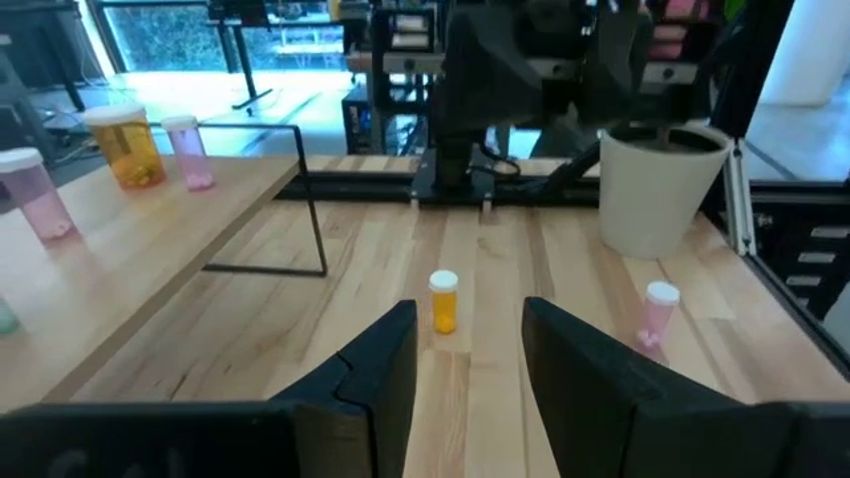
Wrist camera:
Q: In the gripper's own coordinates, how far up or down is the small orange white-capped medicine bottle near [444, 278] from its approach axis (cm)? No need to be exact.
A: Down 11 centimetres
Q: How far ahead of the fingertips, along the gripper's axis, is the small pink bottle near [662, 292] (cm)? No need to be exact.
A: Roughly 24 centimetres
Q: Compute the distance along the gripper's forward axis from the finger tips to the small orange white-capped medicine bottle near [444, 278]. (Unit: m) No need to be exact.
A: Roughly 0.27 metres
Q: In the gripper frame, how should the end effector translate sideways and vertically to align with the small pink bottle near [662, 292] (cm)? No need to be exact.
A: Right 19 centimetres; down 11 centimetres
